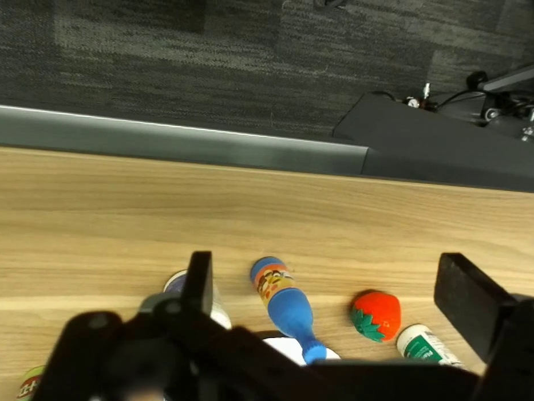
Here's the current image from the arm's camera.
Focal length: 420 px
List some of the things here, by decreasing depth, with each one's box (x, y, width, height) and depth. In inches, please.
- white cylindrical container: [397, 324, 70, 45]; 17.5 in
- red toy strawberry: [350, 291, 51, 52]; 15.3 in
- blue toy bowling pin: [250, 257, 76, 107]; 12.2 in

